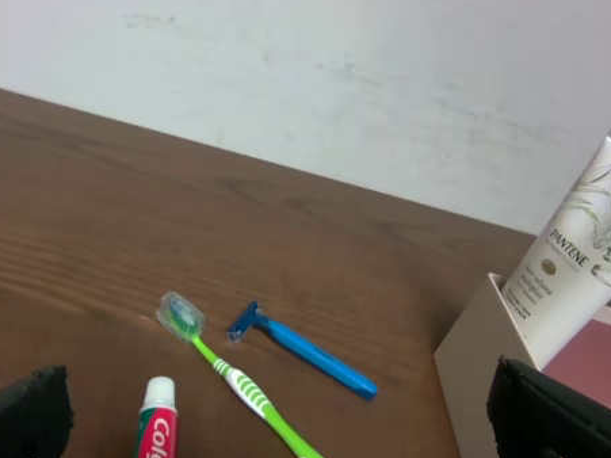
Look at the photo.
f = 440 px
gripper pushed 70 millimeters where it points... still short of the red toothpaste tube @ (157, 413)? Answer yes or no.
yes
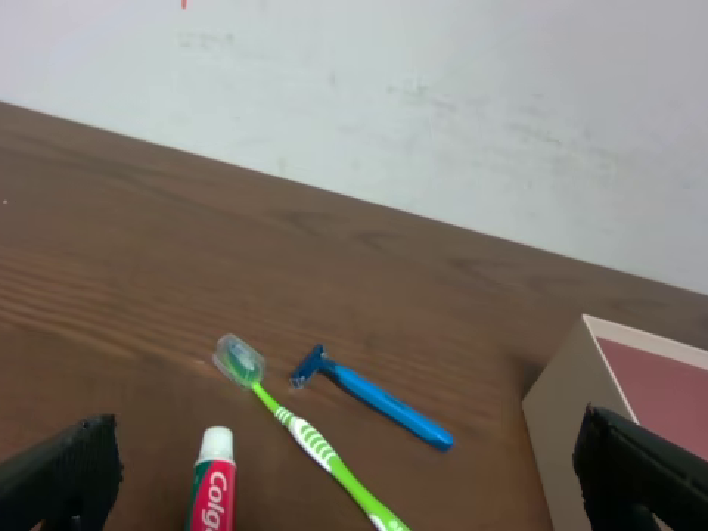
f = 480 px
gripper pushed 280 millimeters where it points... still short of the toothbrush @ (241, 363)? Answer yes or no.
no
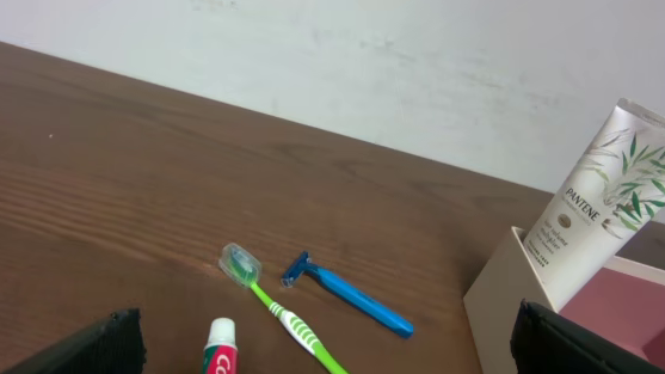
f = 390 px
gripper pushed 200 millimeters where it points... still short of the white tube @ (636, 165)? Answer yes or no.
no
